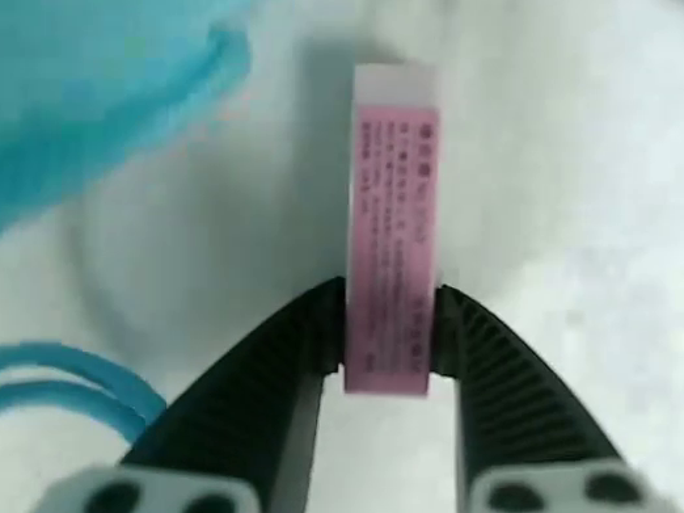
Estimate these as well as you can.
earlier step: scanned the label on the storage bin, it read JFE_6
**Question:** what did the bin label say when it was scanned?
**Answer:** JFE_6

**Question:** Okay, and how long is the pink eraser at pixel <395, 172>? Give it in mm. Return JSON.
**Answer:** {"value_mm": 65}

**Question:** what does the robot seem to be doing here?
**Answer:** picking up or moving a small object

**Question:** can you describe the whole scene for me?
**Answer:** two black gripper fingers are closed around a small block with a white end and a pink printed wrapper, probably an eraser. behind it is a blurry whitish surface. on the left there's some blue, soft-looking material and a blue cord-like loop.

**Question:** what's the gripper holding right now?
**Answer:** what looks like an eraser in a pink sleeve

